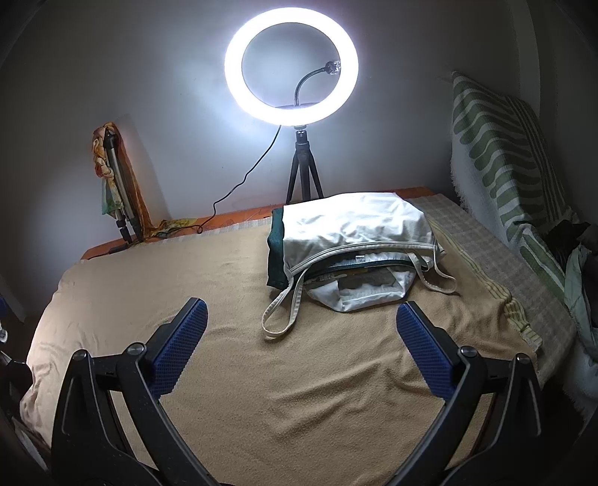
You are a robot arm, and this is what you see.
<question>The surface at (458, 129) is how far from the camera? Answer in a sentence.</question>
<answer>In camera coordinates, the surface at (458, 129) has a depth of 51.1 cm.</answer>
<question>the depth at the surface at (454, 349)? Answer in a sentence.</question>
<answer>The distance from the camera to the surface at (454, 349) comes out to 6.3 cm.</answer>
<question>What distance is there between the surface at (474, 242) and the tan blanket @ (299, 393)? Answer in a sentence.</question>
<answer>The distance from the surface at (474, 242) to the tan blanket @ (299, 393) is 47.5 cm.</answer>
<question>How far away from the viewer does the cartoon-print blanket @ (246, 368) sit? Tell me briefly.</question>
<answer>I can't find the cartoon-print blanket in this picture.</answer>
